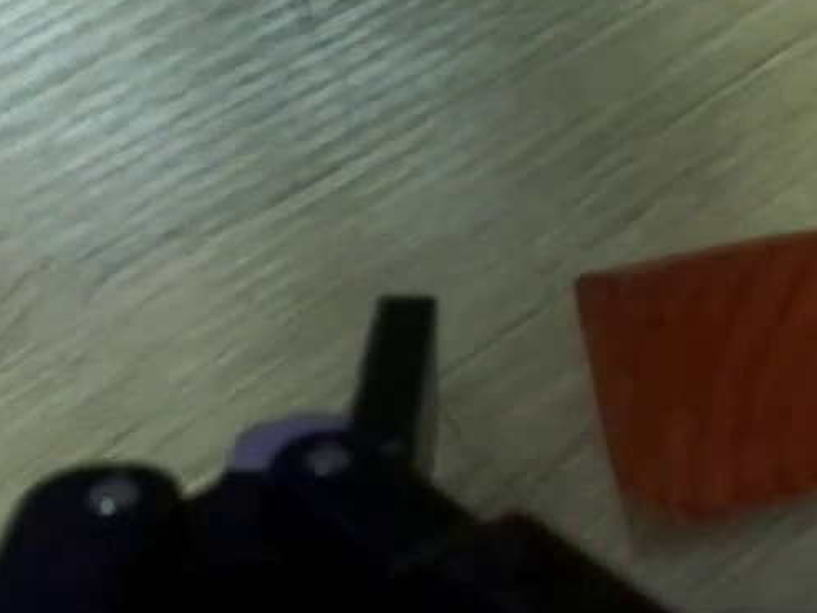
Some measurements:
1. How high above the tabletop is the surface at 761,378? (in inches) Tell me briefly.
The surface at 761,378 is 1.2 inches above the tabletop.
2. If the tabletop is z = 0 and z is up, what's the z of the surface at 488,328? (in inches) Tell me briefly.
The surface at 488,328 is 0.0 inches above the tabletop.
